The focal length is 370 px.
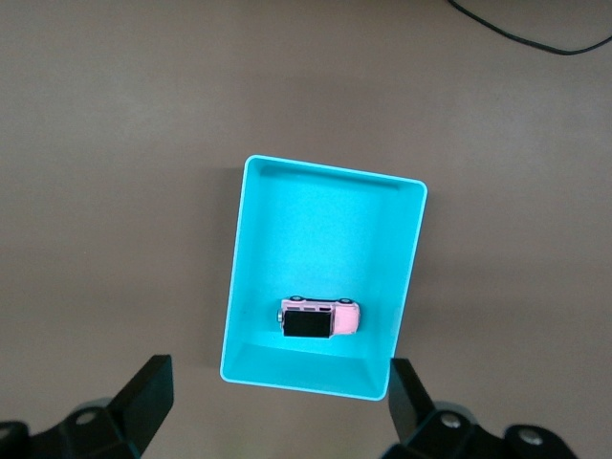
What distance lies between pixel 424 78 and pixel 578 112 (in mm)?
229

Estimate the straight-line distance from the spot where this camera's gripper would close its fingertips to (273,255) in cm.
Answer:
39.0

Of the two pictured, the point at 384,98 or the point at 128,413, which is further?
the point at 384,98

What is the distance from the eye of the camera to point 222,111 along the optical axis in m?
0.518

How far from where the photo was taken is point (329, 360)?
563mm

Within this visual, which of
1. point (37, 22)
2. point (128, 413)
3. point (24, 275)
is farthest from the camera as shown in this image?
point (24, 275)

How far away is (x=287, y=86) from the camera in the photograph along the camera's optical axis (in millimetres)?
514

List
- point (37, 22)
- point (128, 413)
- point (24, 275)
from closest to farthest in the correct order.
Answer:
point (128, 413), point (37, 22), point (24, 275)

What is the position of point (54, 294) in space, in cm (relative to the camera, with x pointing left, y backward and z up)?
(38.6, -55.8, -9.6)

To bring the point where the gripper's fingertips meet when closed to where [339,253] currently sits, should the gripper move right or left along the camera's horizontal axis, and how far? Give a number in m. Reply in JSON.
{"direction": "right", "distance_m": 0.058}

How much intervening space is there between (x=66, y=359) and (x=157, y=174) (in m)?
0.329

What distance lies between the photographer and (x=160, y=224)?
1.781 ft

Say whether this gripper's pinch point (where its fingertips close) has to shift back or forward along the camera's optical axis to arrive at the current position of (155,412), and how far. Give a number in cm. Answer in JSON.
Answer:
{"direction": "back", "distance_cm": 3.1}

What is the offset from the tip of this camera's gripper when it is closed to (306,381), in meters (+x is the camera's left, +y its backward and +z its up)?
(-0.008, -0.348, -0.148)

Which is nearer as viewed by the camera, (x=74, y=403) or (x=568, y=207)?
(x=568, y=207)

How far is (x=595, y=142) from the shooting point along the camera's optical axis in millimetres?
532

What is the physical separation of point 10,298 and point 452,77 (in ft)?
2.399

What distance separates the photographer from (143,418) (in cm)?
12.4

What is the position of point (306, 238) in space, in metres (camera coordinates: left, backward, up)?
(0.003, -0.548, -0.011)

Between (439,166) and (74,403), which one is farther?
(74,403)

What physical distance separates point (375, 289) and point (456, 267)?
0.424 feet

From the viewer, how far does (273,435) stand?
1.984 feet

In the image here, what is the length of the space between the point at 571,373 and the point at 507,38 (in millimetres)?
525

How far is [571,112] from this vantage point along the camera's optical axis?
525 mm

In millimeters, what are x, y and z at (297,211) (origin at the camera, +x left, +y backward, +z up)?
(15, -540, 28)

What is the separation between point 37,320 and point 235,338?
315 millimetres

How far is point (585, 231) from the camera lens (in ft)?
1.816
